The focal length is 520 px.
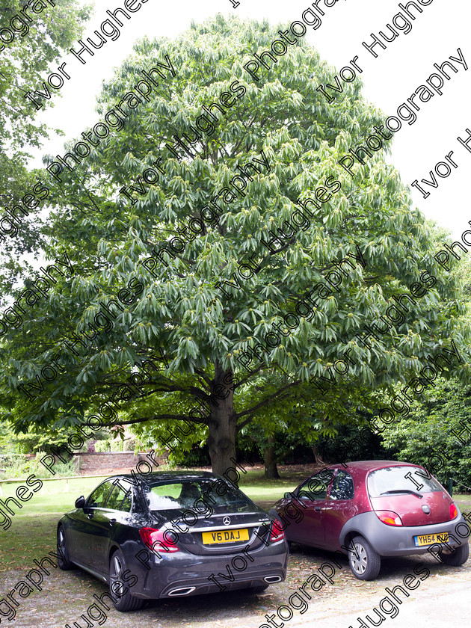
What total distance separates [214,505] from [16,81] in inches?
454

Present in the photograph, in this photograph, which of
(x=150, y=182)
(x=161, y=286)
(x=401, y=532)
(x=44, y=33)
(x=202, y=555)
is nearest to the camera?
(x=202, y=555)

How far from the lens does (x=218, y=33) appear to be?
1184 centimetres

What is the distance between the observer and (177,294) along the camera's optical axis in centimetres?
766

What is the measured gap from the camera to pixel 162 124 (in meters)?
10.1

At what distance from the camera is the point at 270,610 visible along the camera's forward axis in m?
5.59

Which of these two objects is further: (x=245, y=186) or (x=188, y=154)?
(x=188, y=154)

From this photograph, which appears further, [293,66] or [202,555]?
[293,66]

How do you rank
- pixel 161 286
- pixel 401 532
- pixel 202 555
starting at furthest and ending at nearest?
pixel 161 286 → pixel 401 532 → pixel 202 555

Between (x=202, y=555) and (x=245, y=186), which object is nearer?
(x=202, y=555)

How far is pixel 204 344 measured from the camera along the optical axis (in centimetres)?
757

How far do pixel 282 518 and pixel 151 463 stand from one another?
2195cm

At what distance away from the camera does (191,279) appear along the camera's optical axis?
7.76 m

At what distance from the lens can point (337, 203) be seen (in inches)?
320

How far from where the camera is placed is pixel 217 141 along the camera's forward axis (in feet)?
35.4

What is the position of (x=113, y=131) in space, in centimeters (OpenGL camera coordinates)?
(-247, 369, -1060)

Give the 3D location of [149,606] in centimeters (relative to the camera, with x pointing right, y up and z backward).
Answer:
(-94, -318, -570)

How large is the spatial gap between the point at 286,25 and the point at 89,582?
10852mm

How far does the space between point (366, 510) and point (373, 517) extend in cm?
13

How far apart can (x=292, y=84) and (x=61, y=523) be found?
8997 mm

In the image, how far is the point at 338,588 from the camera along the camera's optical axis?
6316mm

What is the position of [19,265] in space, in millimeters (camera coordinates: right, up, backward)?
(-4626, 1031, -11219)

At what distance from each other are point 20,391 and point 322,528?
4.99m
